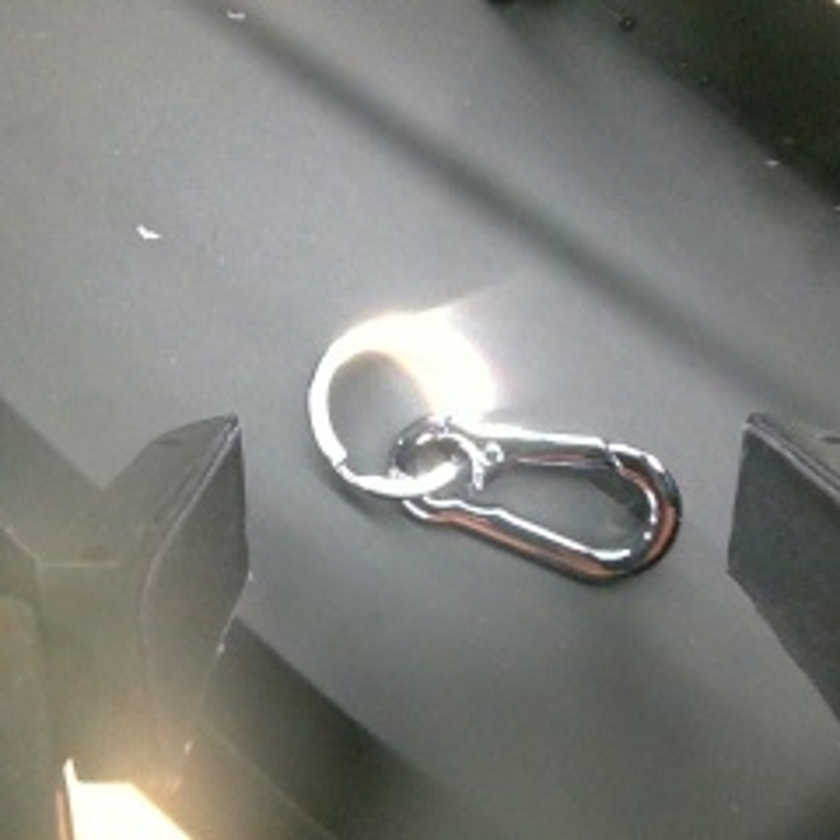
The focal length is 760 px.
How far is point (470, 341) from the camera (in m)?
0.14
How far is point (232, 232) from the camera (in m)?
0.14
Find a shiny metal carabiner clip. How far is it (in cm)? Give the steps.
Pixel: (498, 446)
Edges: (394, 460), (673, 530)
Size in the image = √((673 - 394)² + (530 - 460)²) = 288 px
Real size ≈ 5.1 cm
Depth = focal length × real size / size in the image = 760 × 5.1 / 288 = 13.5 cm
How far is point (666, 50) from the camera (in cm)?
14.7
